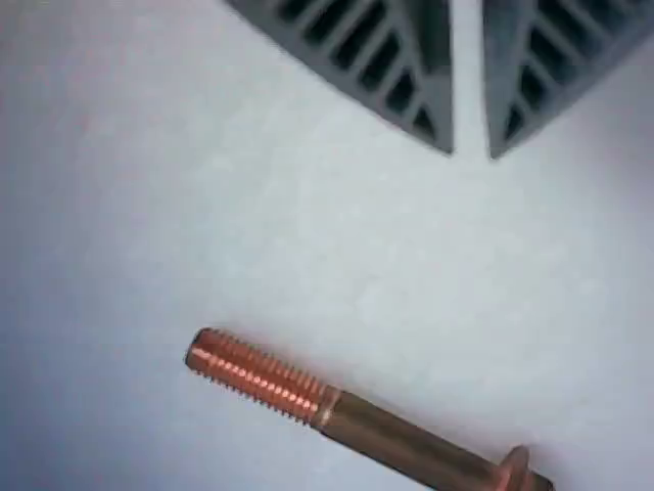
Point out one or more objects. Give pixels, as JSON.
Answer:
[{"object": "loose copper bolt", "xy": [347, 415]}]

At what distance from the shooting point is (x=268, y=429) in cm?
15.9

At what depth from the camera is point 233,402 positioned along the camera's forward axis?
16.1 cm

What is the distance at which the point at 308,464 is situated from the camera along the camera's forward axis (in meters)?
0.156

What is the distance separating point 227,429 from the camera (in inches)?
6.27
